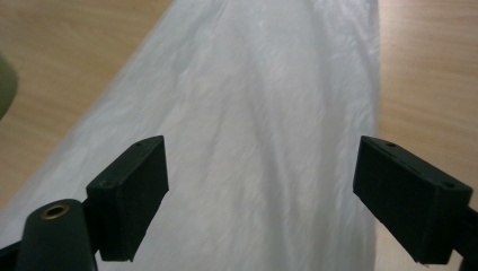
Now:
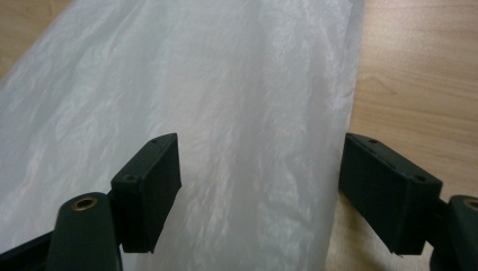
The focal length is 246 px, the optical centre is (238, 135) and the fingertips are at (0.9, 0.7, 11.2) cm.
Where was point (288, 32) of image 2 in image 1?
[332, 23]
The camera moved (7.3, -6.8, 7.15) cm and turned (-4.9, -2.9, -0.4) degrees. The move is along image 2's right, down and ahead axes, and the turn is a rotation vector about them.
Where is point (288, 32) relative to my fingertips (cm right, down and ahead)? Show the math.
In image 1: (332, 23)
Lens distortion: small
Without the rotation = (332, 23) rotated by (4.9, 2.9, 0.4) degrees = (352, -6)
Parallax in x = 352 - 288 = 64 px
Pixels from centre = 352 - 238 = 114 px
Depth = (focal length × move right - pixels from centre × move ahead) / parallax = (246 × 7.3 - 114 × 7.15) / 64 = (1795.8 - 815.1) / 64 = 980.7 / 64 = 15.3 cm
Right of the camera = (x - centre x) × depth / focal length = (288 - 238) × 15.3 / 246 = 3.1 cm
Down from the camera = (y - centre y) × depth / focal length = (32 - 135) × 15.3 / 246 = -6.4 cm
From the fingertips = (right, down, depth) - fingertips = (3.1, -6.4, 15.3) - (0.9, 0.7, 11.2) = (2.2, -7.1, 4.1) cm
Would closing now pinch that exact spot? no
